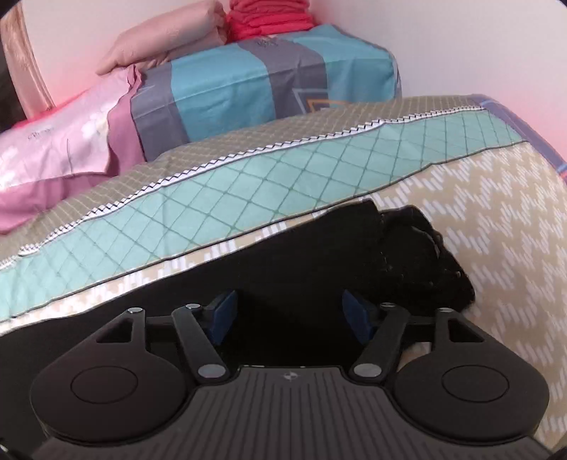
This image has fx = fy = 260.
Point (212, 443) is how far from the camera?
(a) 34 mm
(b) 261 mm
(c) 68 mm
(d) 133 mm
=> a
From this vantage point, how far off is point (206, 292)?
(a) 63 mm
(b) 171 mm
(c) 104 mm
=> b
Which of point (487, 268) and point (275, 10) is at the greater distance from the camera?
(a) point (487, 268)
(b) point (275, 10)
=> b
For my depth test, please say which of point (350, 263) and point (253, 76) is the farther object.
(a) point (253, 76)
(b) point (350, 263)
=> a
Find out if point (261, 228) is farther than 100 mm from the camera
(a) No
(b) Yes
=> b
